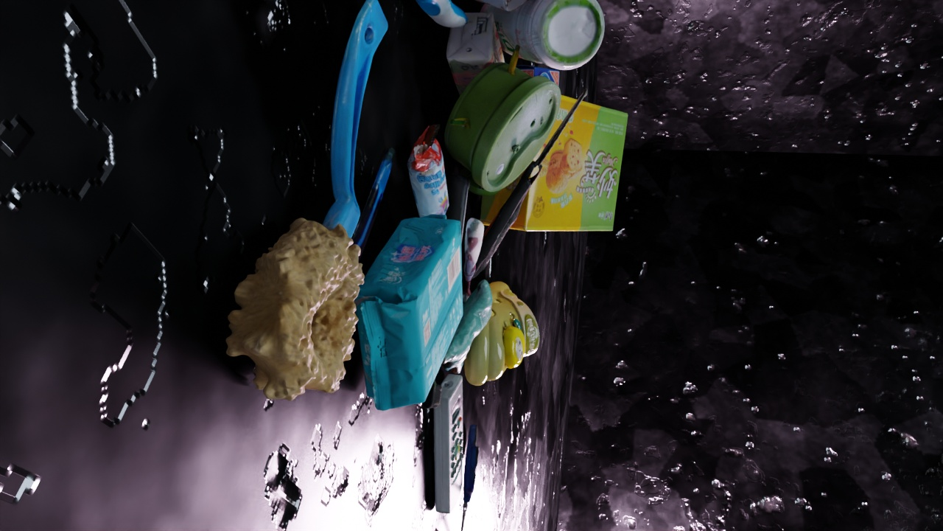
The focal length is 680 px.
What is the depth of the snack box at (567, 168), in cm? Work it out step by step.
Opposite edges: (482, 200), (617, 199)
Actual size parallel to the image plane ~ 16.6 cm
Size in pixels = sqrt((617 - 482)**2 + (200 - 199)**2) = 135 px
Depth = focal length * actual size / size in pixels = 680 * 16.6 / 135 = 83.6 cm
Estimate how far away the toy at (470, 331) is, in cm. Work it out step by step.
Opposite edges: (488, 281), (455, 371)
Actual size parallel to the image plane ~ 9.7 cm
Size in pixels = sqrt((488 - 455)**2 + (371 - 281)**2) = 96 px
Depth = focal length * actual size / size in pixels = 680 * 9.7 / 96 = 68.7 cm
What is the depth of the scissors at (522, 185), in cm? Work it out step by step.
Opposite edges: (584, 91), (470, 277)
Actual size parallel to the image plane ~ 22.2 cm
Size in pixels = sqrt((584 - 470)**2 + (277 - 91)**2) = 218 px
Depth = focal length * actual size / size in pixels = 680 * 22.2 / 218 = 69.2 cm
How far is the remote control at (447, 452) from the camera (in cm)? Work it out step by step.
Opposite edges: (449, 373), (449, 513)
Actual size parallel to the image plane ~ 14.2 cm
Size in pixels = 513 - 373 = 140 px
Depth = focal length * actual size / size in pixels = 680 * 14.2 / 140 = 69.0 cm
